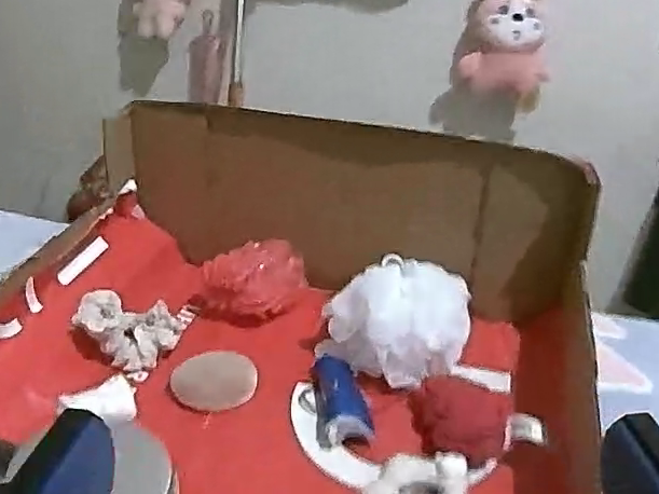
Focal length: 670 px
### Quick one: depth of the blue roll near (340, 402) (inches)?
That's 14.9 inches.

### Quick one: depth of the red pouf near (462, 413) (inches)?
That's 14.4 inches.

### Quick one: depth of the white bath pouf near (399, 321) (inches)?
That's 16.2 inches.

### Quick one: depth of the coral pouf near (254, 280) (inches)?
That's 18.2 inches.

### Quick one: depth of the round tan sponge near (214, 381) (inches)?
That's 15.9 inches.

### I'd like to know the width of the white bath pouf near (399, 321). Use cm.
About 8.9 centimetres, judging by the image.

